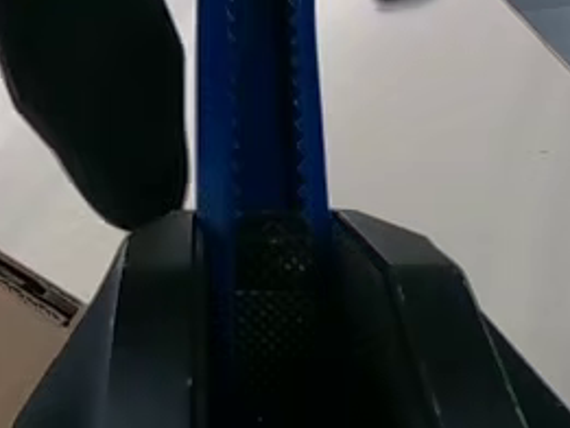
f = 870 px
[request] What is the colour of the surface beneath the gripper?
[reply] White or off-white.
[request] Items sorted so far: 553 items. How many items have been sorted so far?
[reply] 553 items.
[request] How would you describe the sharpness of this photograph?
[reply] The photograph is rather soft and blurry, with little fine detail visible.
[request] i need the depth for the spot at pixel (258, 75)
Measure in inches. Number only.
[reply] 4.0
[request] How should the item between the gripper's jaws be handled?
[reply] Hold it firmly and steadily.
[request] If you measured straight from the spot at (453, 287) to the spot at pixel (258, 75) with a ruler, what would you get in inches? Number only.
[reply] 1.6
